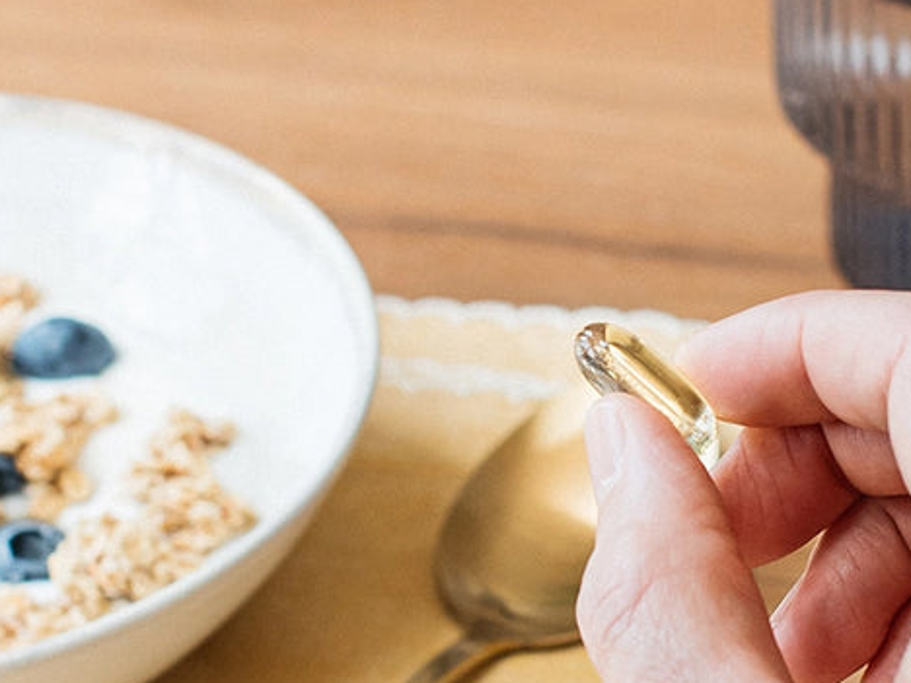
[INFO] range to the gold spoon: 53.4 centimetres
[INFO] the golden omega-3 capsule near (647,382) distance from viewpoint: 43.2 centimetres
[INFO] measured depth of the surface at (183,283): 59.1 centimetres
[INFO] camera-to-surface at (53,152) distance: 61.2 centimetres
